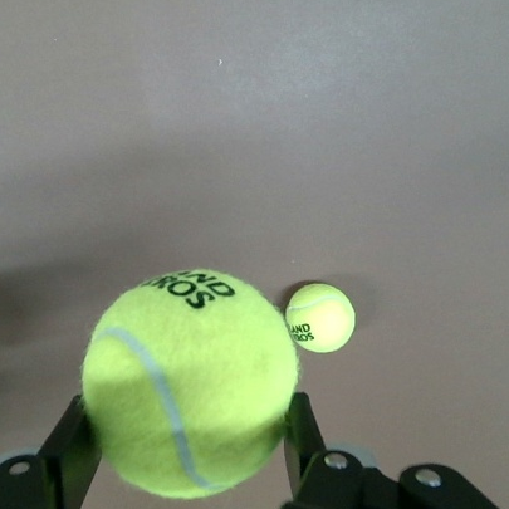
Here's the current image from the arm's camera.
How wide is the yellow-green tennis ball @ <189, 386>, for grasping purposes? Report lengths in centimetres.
6.1 centimetres.
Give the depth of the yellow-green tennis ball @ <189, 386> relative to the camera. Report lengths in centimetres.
12.6 centimetres.
